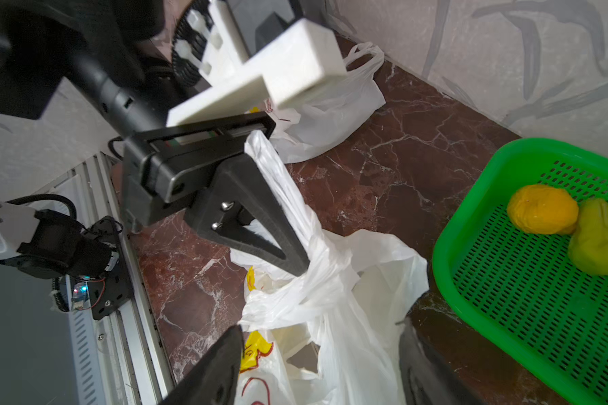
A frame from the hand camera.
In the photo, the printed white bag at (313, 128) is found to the left of the gripper.
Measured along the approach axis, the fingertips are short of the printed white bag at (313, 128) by 0.435 metres.
